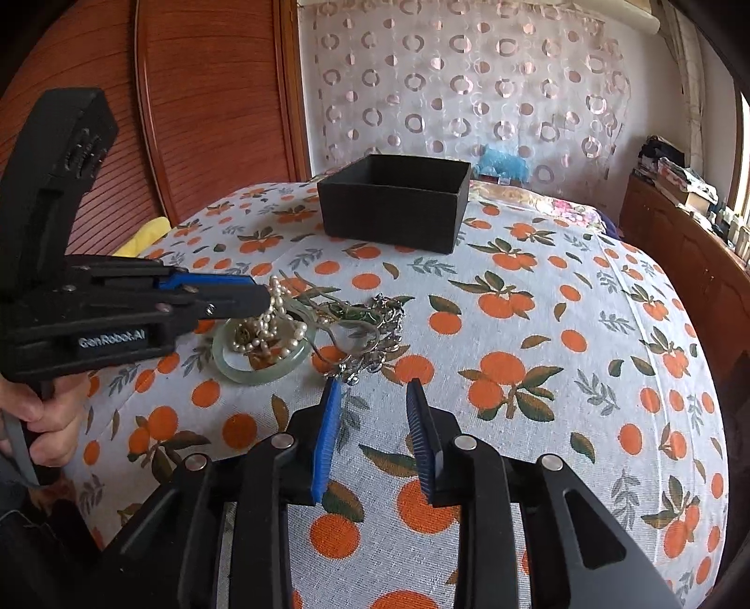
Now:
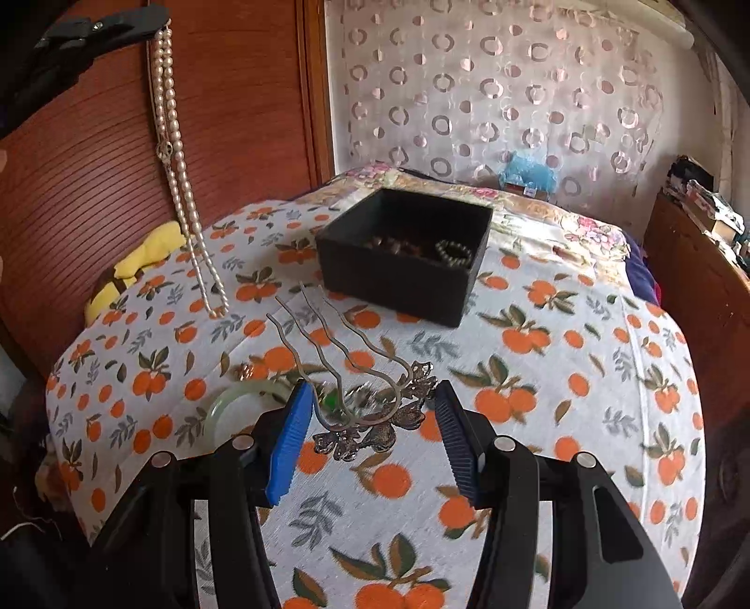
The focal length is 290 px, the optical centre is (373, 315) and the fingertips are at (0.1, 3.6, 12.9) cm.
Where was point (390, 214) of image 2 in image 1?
[378, 178]
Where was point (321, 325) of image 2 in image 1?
[326, 260]
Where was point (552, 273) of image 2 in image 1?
[530, 217]
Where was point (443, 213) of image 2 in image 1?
[427, 171]
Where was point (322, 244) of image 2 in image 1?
[323, 190]
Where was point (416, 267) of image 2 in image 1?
[412, 196]
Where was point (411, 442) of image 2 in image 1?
[426, 336]
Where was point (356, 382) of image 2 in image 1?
[366, 295]
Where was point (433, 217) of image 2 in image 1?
[418, 175]
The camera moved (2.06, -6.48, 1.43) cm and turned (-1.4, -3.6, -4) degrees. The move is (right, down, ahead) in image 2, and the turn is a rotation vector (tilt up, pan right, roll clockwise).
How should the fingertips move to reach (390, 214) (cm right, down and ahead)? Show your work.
In image 1: (378, 178)
Lens distortion: too large to triangulate
Estimated depth ≈ 31.2 cm
Right of the camera ≈ 1.9 cm
Down from the camera ≈ -11.4 cm
From the fingertips = (right, down, depth) − fingertips = (1.9, -11.4, 31.2) − (0.1, 3.6, 12.9) = (1.8, -15.0, 18.3) cm
Would the fingertips close on that exact spot? no
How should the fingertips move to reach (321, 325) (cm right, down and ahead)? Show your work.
In image 1: (326, 260)
Lens distortion: small
With the camera's turn undone = (326, 260) rotated by (1.4, 3.6, 4) degrees = (349, 251)
Disparity in y = 251 − 325 = -74 px
Pixels from centre = 251 − 315 = -64 px
Depth = (focal length × move down − pixels from centre × move ahead) / disparity = (290 × (-6.48) − (-64) × 1.43) / (-74) = (-1879.2 − (-91.52)) / (-74) = -1787.68 / (-74) = 24.2 cm
Right of the camera = (x − centre x) × depth / focal length = (321 − 373) × 24.2 / 290 = -4.3 cm
Down from the camera = (y − centre y) × depth / focal length = (325 − 315) × 24.2 / 290 = 0.8 cm
From the fingertips = (right, down, depth) − fingertips = (-4.3, 0.8, 24.2) − (0.1, 3.6, 12.9) = (-4.4, -2.8, 11.3) cm
Would the fingertips close on that exact spot? no
